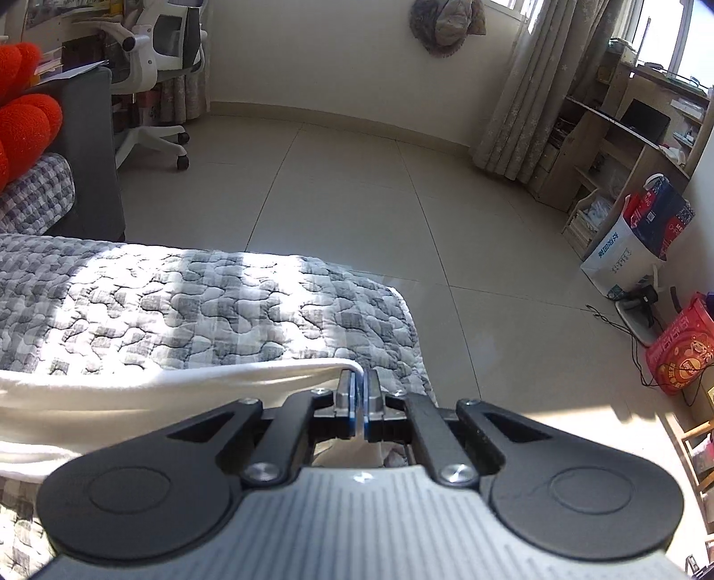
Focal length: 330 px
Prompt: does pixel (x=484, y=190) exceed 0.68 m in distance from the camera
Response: Yes.

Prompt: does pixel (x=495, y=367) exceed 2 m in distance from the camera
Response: No.

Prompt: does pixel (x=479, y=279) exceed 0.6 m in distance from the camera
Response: Yes.

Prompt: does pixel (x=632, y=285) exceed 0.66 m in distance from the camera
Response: Yes.

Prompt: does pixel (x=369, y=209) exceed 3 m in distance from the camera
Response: No.

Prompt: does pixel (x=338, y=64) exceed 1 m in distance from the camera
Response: Yes.

